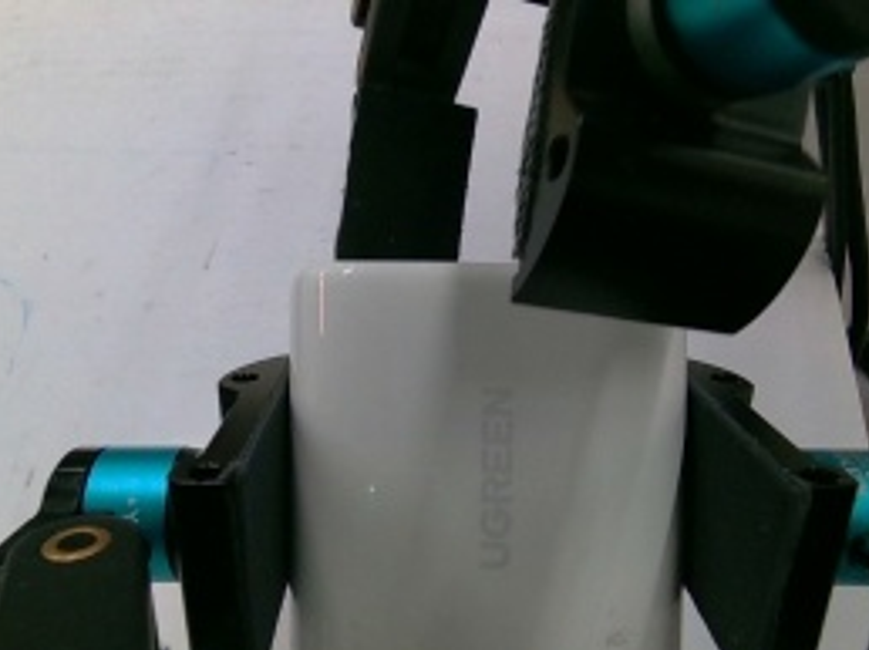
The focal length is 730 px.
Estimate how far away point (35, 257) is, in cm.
29.7
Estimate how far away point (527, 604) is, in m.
0.088
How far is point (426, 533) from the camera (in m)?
0.087
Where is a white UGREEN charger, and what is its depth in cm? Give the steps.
Pixel: (486, 412)
Opposite edges: (298, 476), (675, 476)
Apparent size = 675 - 298 = 377 px
Real size ≈ 4.5 cm
Depth = focal length * real size / apparent size = 730 * 4.5 / 377 = 8.7 cm
